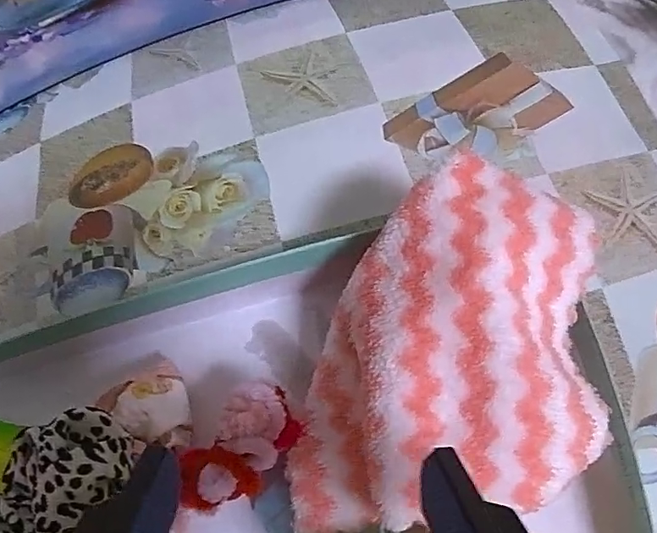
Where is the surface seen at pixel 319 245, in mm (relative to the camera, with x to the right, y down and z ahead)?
(-3, -8, 197)

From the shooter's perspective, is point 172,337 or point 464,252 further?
point 172,337

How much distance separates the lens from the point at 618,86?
25.1cm

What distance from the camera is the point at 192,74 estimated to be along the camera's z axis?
0.288 m

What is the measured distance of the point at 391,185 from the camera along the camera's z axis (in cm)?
23.9

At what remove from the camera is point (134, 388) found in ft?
0.631

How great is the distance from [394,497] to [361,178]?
149mm

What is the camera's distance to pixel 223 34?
30.0 centimetres

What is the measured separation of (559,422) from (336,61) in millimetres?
220

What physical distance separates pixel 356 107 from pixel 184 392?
16.3 cm

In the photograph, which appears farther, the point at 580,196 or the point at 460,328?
the point at 580,196

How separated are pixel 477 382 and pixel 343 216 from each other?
113 millimetres

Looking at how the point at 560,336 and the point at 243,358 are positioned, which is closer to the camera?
the point at 560,336

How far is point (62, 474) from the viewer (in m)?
0.145

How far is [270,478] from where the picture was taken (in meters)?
0.179

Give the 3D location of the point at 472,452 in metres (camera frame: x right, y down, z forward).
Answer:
(0.043, 0.053, 0.140)

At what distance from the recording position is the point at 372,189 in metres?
0.239

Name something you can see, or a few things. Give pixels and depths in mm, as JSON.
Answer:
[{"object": "fluffy pink zigzag towel", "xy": [462, 349], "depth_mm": 147}]
